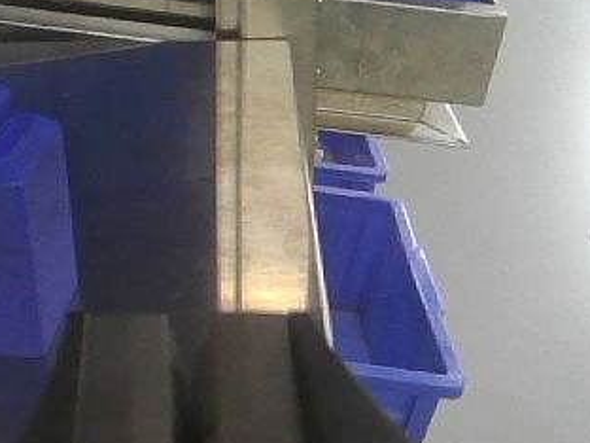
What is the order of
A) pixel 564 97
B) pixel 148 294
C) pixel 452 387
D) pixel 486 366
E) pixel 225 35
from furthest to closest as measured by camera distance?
1. pixel 564 97
2. pixel 486 366
3. pixel 452 387
4. pixel 225 35
5. pixel 148 294

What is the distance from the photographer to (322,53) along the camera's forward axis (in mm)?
634

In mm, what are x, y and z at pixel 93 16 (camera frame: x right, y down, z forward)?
(-133, -136, 601)

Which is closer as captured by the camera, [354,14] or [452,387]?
[354,14]

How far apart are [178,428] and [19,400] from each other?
22.5cm

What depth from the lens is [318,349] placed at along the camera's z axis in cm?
11.0

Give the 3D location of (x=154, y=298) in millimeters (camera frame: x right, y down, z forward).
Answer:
(-53, 29, 351)

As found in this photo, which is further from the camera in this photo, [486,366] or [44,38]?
[486,366]

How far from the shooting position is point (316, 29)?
0.573 meters

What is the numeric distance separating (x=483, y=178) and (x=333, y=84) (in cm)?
128.4

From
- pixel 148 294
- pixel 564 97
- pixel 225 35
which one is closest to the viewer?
pixel 148 294

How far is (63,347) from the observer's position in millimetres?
108

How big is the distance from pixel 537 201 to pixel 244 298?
1533 millimetres

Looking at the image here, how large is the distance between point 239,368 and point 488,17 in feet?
1.807

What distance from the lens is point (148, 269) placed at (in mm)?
365

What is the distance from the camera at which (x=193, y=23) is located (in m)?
0.606

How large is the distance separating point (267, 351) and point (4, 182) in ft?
0.654

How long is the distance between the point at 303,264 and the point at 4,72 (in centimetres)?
25.0

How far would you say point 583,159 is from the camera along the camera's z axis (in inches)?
77.06

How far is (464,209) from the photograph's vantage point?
179.3cm

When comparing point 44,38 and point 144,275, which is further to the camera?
point 44,38

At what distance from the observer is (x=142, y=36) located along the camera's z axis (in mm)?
586

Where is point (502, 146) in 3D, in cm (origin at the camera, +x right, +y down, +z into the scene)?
(42.7, -15.9, 199.8)
